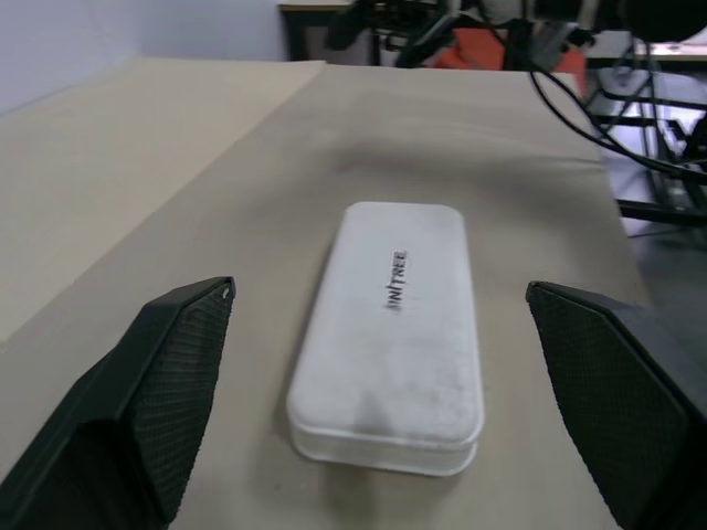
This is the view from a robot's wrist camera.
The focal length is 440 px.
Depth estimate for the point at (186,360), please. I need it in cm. 7cm
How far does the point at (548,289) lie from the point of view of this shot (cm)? 10cm
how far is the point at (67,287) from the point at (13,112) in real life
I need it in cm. 46cm
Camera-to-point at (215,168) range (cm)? 43cm
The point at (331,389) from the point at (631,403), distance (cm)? 14cm
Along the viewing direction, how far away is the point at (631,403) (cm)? 7cm
